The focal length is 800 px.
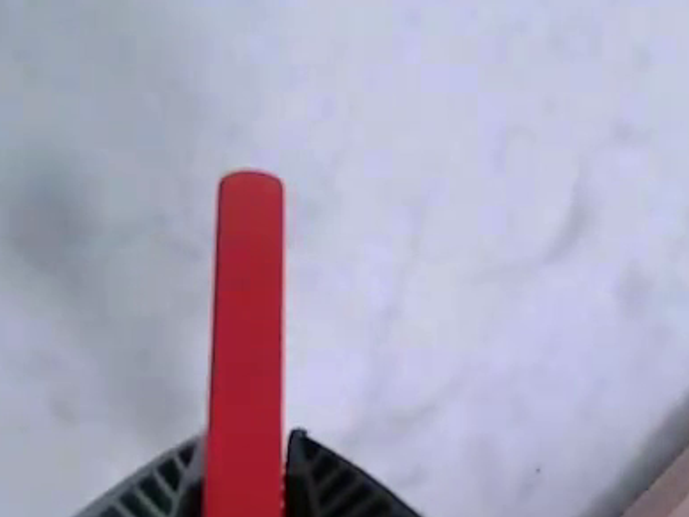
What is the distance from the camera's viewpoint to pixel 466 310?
0.160 metres

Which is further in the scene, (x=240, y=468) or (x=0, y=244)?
(x=0, y=244)

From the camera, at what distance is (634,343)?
0.168 meters

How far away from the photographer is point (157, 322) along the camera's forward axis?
0.149 meters

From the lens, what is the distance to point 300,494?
11.1 centimetres

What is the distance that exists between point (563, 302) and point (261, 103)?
0.234ft

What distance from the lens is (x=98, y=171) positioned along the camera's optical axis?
5.56 inches

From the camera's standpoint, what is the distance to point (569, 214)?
0.159 m

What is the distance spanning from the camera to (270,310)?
0.333ft

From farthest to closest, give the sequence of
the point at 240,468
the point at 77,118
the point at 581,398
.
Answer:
the point at 581,398 → the point at 77,118 → the point at 240,468

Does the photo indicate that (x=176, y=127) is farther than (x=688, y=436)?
No

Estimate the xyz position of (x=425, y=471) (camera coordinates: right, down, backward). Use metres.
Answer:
(0.017, 0.045, -0.167)

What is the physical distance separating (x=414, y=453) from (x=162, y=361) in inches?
2.20

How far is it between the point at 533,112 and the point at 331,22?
0.041 m

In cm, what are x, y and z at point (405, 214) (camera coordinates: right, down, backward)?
(1.1, -0.8, -15.3)

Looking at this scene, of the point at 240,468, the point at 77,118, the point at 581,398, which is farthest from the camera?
the point at 581,398

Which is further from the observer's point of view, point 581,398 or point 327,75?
point 581,398

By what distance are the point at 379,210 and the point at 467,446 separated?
5.4 centimetres

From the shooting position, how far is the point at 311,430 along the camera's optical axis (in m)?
0.160

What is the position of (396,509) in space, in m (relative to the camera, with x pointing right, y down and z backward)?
(0.007, 0.033, -0.105)

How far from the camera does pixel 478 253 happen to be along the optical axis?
0.518 ft

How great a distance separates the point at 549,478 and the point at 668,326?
40mm

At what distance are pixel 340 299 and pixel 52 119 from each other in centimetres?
6.2
